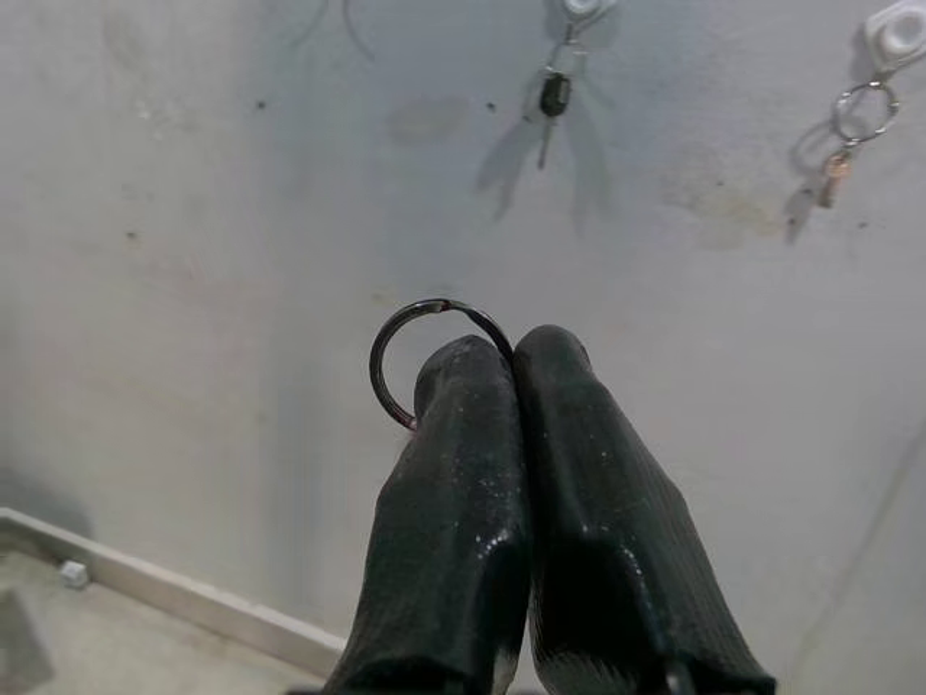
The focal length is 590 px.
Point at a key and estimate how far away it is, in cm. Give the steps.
Location: (837, 167)
Edge pixels: (831, 207), (840, 151)
Span in pixels = sqrt((840 - 831)**2 + (207 - 151)**2) = 57 px
Actual span ~ 4.4 cm
Depth = focal length * actual span / span in pixels = 590 * 4.4 / 57 = 45.5 cm
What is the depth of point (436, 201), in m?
0.58
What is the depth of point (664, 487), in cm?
6.4
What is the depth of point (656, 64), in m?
0.48
